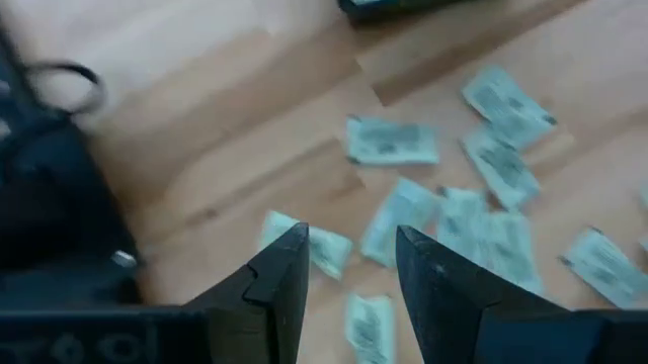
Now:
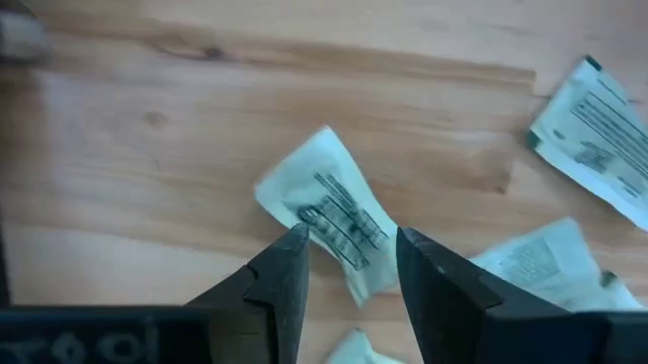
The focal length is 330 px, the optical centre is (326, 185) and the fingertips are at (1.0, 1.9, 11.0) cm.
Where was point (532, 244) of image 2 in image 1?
[393, 198]
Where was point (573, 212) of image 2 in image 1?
[400, 174]
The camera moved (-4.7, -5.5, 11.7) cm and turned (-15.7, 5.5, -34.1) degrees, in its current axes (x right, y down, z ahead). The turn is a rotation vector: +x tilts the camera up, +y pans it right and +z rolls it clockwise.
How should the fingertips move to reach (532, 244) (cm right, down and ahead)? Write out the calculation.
Same point in image 1: (393, 198)
Lens distortion: small
With the camera's turn undone = (393, 198) rotated by (15.7, -5.5, 34.1) degrees = (370, 139)
Parallax in x = 370 - 532 = -162 px
Pixels from centre = 370 - 326 = 44 px
Depth = (focal length * move right - pixels from centre * move ahead) / parallax = (330 * (-4.7) - 44 * 11.7) / (-162) = (-1551 - 514.8) / (-162) = -2065.8 / (-162) = 12.8 cm
Right of the camera = (x - centre x) * depth / focal length = (532 - 326) * 12.8 / 330 = 8.0 cm
Down from the camera = (y - centre y) * depth / focal length = (244 - 185) * 12.8 / 330 = 2.3 cm
From the fingertips = (right, down, depth) - fingertips = (8.0, 2.3, 12.8) - (1.0, 1.9, 11.0) = (7.0, 0.4, 1.8) cm
Would the fingertips close on that exact spot? no
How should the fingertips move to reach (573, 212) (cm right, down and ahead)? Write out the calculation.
Same point in image 1: (400, 174)
Lens distortion: small
With the camera's turn undone = (400, 174) rotated by (15.7, -5.5, 34.1) degrees = (390, 123)
Parallax in x = 390 - 573 = -183 px
Pixels from centre = 390 - 326 = 64 px
Depth = (focal length * move right - pixels from centre * move ahead) / parallax = (330 * (-4.7) - 64 * 11.7) / (-183) = (-1551 - 748.8) / (-183) = -2299.8 / (-183) = 12.6 cm
Right of the camera ~ 9.6 cm
Down from the camera ~ 1.1 cm
From the fingertips = (right, down, depth) - fingertips = (9.6, 1.1, 12.6) - (1.0, 1.9, 11.0) = (8.6, -0.8, 1.6) cm
Would the fingertips close on that exact spot? no
